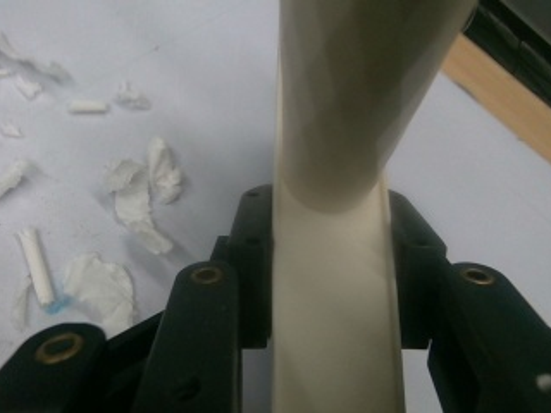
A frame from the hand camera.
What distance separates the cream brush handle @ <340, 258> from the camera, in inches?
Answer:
3.3 in
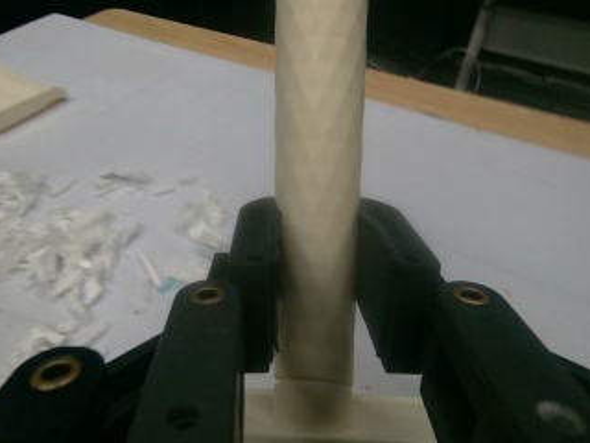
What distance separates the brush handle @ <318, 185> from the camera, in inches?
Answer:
3.6 in
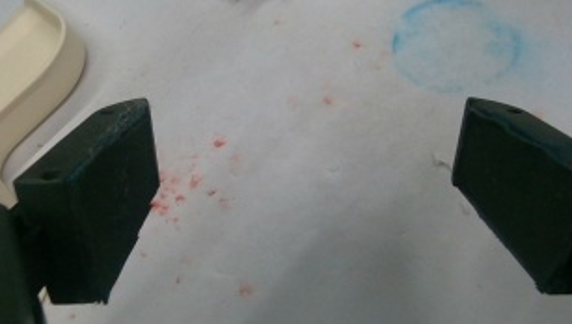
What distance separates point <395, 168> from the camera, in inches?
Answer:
5.4 in
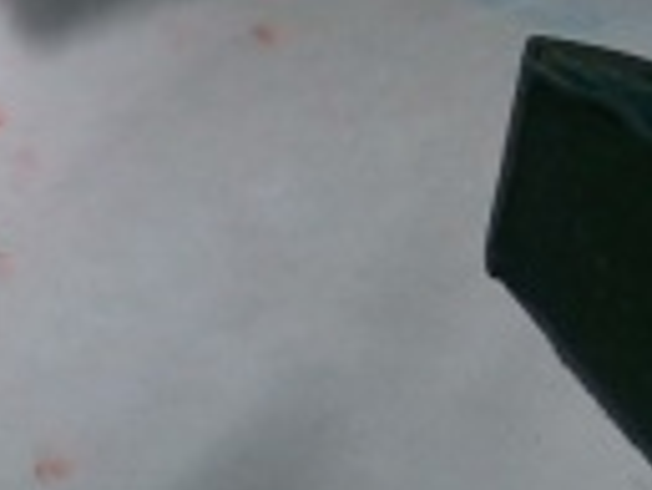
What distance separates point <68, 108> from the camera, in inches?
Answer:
6.6 in
